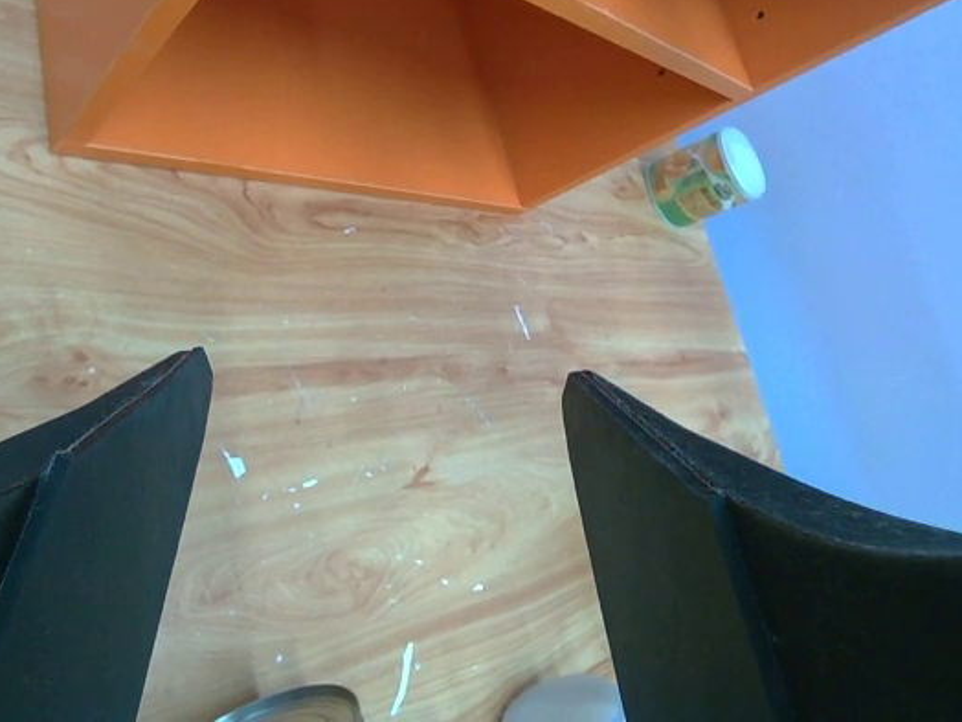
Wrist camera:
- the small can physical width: 7.2cm.
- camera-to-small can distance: 68.2cm.
